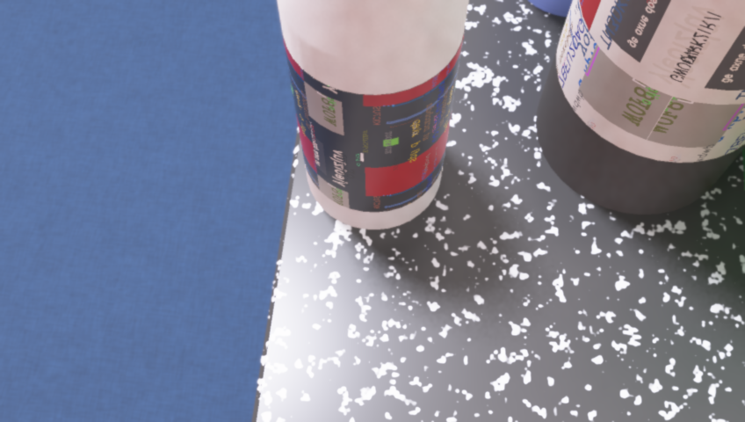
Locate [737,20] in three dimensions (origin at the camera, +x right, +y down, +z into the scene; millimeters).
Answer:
(93, -48, 194)

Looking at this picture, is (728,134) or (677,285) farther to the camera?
(677,285)

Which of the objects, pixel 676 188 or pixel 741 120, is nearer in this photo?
pixel 741 120

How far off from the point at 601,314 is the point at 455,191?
0.231 feet

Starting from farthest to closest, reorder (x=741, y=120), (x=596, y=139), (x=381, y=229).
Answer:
(x=381, y=229), (x=596, y=139), (x=741, y=120)

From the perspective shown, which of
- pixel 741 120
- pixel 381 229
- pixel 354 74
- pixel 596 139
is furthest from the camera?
pixel 381 229

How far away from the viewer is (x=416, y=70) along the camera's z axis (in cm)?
20.5

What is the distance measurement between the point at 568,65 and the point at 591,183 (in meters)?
0.049

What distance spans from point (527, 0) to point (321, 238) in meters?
0.145

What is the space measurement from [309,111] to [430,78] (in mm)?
41

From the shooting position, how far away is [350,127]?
22.6 centimetres

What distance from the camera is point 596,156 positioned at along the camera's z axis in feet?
0.888

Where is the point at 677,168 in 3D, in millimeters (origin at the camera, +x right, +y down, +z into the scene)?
(103, -14, 260)

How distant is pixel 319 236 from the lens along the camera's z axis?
0.288 m

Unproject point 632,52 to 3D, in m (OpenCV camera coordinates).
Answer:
(0.076, -0.046, 0.223)

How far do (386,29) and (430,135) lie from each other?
0.186 feet

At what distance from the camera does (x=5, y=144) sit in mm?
1266

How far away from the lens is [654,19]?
0.683 ft

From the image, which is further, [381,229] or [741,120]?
[381,229]

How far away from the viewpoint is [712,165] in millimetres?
262

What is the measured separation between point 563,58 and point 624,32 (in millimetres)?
44

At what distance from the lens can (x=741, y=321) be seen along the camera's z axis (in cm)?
27.3

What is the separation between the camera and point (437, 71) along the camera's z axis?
0.697ft
